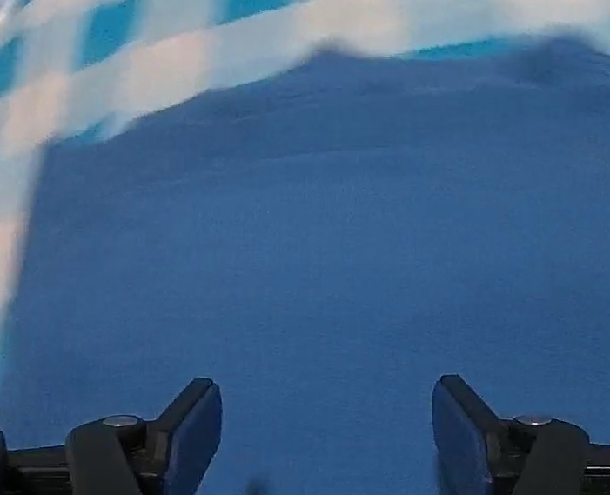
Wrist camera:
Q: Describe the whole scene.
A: A blue piece of fabric is spread mostly flat and fills most of the view, with a slightly rumpled upper edge. Beneath it, a blue, white and pale peach checked cloth shows along the top and left. Two dark gripper fingers with blue inner pads are at the bottom left and bottom right, held apart with nothing gripped between them.
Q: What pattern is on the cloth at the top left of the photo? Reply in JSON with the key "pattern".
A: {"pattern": "checked"}
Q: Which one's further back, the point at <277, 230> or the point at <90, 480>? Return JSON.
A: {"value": "point at <277, 230>"}
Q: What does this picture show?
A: A piece of plain fabric lies on a checked cloth, with two dark gripper fingers reaching in from the bottom of the view.
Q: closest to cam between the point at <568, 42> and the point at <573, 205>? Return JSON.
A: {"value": "point at <573, 205>"}
